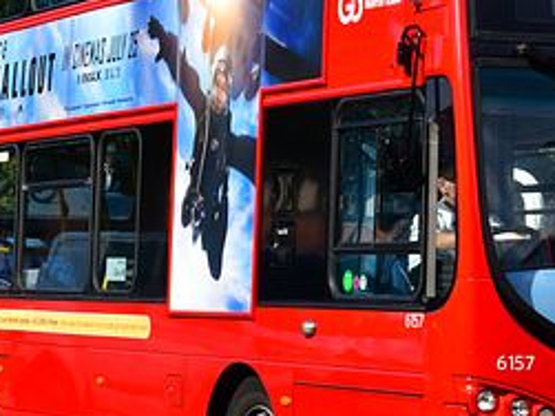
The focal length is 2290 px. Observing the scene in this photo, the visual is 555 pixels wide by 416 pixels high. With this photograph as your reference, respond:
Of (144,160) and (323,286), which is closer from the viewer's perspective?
(323,286)

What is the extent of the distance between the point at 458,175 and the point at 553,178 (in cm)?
46

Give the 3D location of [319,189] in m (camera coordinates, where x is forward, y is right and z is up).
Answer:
(12.33, 0.22, 0.10)

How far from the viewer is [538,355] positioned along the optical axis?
10.8 m

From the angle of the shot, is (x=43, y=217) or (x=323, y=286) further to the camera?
(x=43, y=217)

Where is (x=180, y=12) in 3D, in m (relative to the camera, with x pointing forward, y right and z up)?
(14.19, -0.60, 1.20)

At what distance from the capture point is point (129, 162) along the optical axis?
14.8m

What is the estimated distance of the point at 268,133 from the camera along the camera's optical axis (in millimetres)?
12899

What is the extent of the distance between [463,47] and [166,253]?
3.75m

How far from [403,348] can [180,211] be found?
2989 mm

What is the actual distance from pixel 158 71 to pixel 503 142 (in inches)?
155

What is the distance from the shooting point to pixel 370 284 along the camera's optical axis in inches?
464

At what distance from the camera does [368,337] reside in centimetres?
1173

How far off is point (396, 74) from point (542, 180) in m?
1.04

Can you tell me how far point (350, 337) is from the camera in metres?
11.9

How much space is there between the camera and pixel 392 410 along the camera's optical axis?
11.5 metres

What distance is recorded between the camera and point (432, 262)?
1114 centimetres

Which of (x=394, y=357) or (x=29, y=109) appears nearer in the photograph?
(x=394, y=357)

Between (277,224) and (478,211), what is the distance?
212cm

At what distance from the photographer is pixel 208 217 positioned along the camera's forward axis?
13624 millimetres

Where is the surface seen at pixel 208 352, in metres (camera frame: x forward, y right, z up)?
(13.56, -0.40, -0.85)
